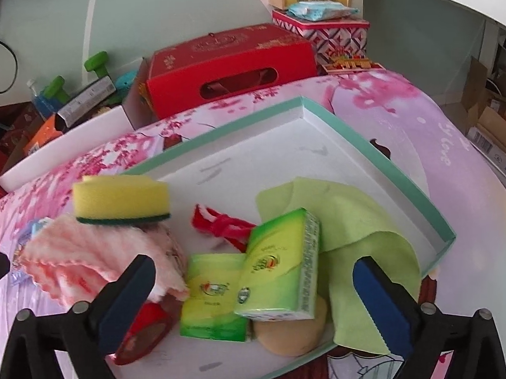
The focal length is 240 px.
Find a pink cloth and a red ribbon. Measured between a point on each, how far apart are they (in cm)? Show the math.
Pink cloth: pixel (93, 259), depth ≈ 13.1 cm
Red ribbon: pixel (221, 224), depth ≈ 18.2 cm
Difference across the image ≈ 8.7 cm
Depth difference = 18.2 - 13.1 = 5.1 cm
Total distance = sqrt(difference across the image^2 + depth difference^2) = sqrt(8.7^2 + 5.1^2) = 10.1 cm
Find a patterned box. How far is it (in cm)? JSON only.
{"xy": [322, 30], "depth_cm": 43.8}
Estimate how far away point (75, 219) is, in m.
0.150
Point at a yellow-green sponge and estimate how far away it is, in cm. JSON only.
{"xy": [120, 199], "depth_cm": 14.3}
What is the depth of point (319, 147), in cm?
25.1
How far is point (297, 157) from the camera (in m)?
0.247
